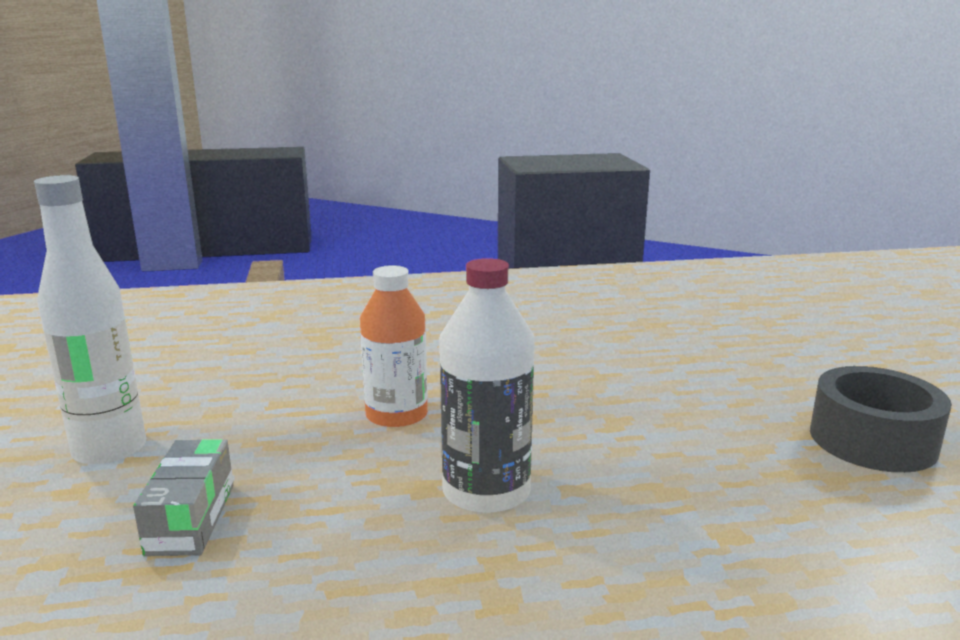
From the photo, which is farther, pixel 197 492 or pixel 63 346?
pixel 63 346

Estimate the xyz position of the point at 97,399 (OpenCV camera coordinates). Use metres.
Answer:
(-0.308, 0.064, 0.639)

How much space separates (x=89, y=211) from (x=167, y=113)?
1.916ft

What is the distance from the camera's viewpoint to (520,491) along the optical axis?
0.60 metres

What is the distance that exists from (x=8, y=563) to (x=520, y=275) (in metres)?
0.72

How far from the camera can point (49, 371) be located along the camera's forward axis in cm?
82.4

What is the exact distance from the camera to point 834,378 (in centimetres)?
69.9

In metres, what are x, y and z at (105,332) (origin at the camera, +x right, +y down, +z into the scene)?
(-0.296, 0.010, 0.628)

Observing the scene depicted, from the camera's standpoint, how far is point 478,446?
1.887 ft

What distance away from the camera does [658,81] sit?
3.40 metres

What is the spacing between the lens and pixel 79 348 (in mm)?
620

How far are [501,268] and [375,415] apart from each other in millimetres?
233

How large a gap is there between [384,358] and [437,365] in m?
0.15

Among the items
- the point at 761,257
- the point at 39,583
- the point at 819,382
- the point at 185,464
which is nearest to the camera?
the point at 39,583

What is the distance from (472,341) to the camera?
55.2cm

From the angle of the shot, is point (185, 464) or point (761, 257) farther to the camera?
point (761, 257)

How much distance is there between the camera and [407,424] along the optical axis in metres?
0.72

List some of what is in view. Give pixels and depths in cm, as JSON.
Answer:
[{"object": "box", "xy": [184, 498], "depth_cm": 53.8}]
